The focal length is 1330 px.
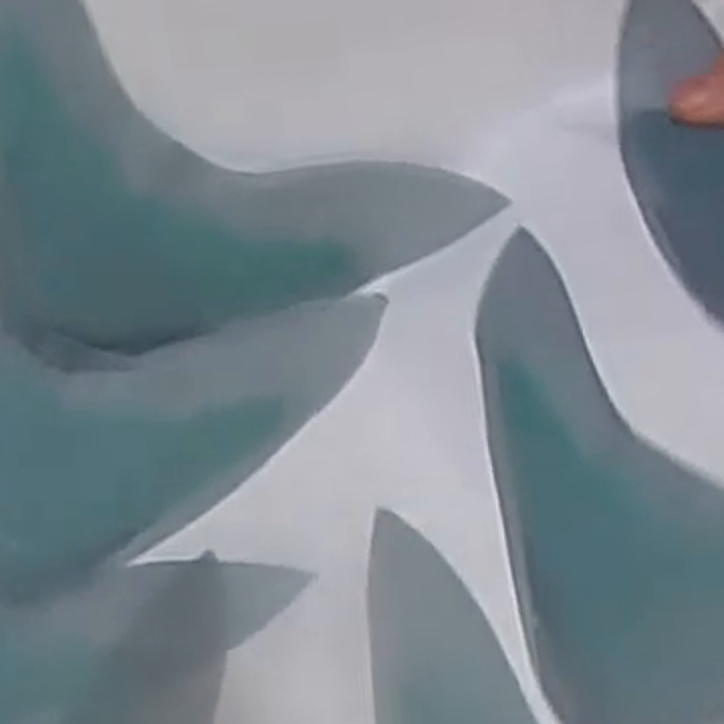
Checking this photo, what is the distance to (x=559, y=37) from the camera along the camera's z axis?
39.8 cm

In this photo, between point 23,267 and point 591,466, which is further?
point 23,267

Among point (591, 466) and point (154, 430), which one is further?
point (154, 430)

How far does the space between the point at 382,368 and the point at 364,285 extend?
27mm

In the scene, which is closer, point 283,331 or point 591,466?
point 591,466

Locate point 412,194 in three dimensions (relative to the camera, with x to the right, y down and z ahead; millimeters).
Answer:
(16, -52, 414)

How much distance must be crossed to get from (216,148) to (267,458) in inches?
3.79

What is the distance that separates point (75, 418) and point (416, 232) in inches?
4.74

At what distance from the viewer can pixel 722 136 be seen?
38.3 centimetres

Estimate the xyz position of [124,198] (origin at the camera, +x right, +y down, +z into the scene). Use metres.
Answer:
(-0.073, -0.050, 0.409)

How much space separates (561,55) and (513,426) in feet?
0.367

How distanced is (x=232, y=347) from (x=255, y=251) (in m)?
0.031

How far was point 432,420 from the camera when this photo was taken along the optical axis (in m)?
0.400

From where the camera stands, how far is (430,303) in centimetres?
41.2

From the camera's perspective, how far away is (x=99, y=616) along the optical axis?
15.47 inches

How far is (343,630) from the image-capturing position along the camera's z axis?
38.6 cm

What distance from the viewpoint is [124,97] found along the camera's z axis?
400 mm

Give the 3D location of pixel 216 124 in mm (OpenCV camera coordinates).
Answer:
(-44, -72, 405)

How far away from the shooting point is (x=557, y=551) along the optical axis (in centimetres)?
37.4

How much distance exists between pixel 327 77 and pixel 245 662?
17.6 centimetres

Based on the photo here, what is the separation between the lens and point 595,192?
0.384 metres
